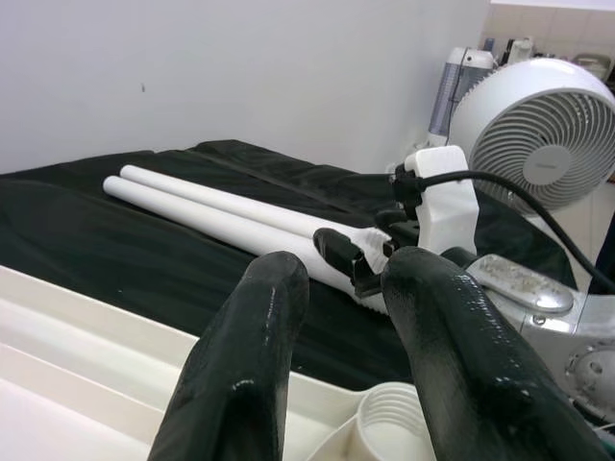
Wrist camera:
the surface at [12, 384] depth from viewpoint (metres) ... 0.251
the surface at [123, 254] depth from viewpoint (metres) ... 0.400
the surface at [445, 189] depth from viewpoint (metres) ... 0.262
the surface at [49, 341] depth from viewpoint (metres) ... 0.274
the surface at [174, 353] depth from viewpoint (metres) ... 0.266
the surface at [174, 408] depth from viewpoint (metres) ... 0.061
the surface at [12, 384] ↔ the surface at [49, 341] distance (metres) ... 0.033
